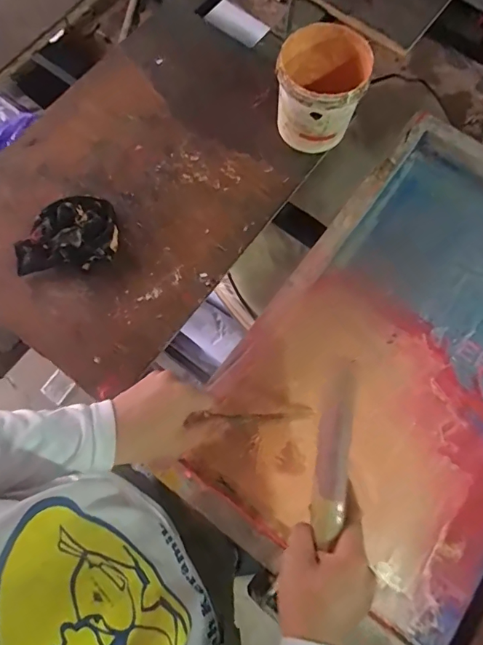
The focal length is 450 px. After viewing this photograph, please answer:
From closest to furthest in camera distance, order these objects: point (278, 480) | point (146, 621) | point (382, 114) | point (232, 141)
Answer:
1. point (146, 621)
2. point (278, 480)
3. point (232, 141)
4. point (382, 114)

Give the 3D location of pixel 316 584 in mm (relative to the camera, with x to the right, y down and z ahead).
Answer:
(63, 221, 376)

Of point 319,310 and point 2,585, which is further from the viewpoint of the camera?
point 319,310

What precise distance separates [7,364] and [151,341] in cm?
21.2

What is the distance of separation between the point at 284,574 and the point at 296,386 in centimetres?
24.4

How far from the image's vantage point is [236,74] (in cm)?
78.7

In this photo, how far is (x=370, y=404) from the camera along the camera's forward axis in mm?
591

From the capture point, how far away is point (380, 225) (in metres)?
0.68

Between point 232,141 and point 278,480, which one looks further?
point 232,141

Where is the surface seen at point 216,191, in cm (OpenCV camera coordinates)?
(-3.9, -20.2, 68.6)

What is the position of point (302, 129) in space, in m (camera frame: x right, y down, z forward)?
(0.091, -0.285, 0.659)

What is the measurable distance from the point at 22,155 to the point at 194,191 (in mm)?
270

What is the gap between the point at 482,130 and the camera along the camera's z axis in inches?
74.66

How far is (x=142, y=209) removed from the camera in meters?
0.67

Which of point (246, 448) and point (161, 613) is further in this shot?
point (246, 448)

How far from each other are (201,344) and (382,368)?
0.74 metres

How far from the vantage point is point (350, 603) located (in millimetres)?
368

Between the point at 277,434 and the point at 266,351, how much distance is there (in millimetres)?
108

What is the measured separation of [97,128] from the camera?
2.319 feet

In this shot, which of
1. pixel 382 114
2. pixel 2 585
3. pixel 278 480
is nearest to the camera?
pixel 2 585

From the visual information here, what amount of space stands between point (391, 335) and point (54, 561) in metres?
0.48

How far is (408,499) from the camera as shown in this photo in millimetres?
564

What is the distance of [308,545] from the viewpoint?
397 millimetres
